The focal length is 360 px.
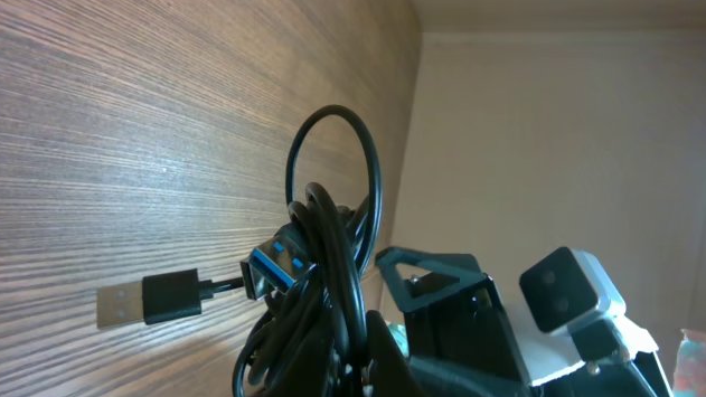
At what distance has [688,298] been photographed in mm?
747

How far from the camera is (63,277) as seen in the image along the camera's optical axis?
0.787 feet

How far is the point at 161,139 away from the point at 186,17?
10.2 cm

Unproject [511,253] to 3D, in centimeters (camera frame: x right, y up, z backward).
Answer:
(38.2, -13.2, -86.8)

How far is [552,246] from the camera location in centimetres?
83.8

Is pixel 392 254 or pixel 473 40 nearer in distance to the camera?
pixel 392 254

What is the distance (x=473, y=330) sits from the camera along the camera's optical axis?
0.230 m

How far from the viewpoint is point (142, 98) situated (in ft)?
0.891

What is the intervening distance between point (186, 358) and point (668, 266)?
92.6 cm

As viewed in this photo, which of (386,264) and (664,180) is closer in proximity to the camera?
(386,264)

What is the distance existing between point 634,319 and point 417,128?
654 millimetres

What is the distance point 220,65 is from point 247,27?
0.056 meters

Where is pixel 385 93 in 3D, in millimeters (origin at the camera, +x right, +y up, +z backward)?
(67, 218, -752)

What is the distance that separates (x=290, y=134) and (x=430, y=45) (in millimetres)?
652

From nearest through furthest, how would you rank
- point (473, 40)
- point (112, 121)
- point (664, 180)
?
1. point (112, 121)
2. point (664, 180)
3. point (473, 40)

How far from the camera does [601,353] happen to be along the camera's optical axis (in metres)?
0.205

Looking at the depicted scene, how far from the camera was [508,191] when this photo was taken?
0.874 meters

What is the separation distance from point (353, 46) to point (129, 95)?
0.396m

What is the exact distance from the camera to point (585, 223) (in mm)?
815

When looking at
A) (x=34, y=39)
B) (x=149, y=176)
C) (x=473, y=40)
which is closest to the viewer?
(x=34, y=39)

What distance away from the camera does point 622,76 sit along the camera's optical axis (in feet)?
2.638

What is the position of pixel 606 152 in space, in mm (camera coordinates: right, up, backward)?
(571, 103, -806)

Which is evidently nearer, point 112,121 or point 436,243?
point 112,121
